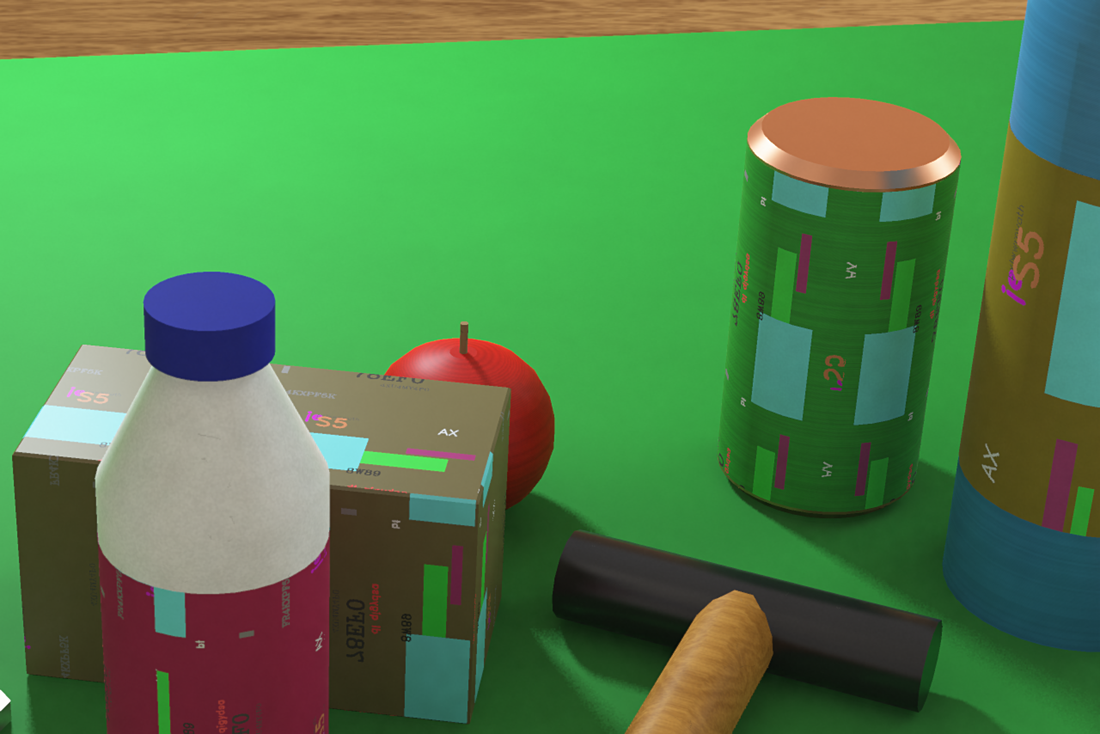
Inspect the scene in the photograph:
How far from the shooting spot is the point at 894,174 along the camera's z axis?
0.715m

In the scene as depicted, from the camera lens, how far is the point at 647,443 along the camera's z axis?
31.86 inches

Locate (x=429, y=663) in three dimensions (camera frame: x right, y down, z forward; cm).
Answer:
(-3.3, 8.1, 65.8)

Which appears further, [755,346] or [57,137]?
[57,137]

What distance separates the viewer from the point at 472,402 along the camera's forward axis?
0.679 metres

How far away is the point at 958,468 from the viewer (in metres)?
0.730

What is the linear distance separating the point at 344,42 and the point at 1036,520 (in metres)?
2.323

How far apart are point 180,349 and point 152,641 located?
74 mm

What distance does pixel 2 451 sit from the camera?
78.4cm

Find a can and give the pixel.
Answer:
(835, 304)

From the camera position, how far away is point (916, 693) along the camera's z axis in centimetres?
67.0

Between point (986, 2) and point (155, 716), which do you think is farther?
point (986, 2)

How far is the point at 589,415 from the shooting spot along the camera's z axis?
824 mm

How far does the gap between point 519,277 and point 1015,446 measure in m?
0.271

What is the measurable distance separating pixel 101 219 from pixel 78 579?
309 millimetres

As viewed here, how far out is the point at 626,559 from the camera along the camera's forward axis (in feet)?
2.290

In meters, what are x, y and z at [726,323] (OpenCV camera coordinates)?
(0.065, -0.016, 0.889)

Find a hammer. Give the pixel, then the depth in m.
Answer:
(739, 633), 0.670 m

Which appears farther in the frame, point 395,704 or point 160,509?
point 395,704
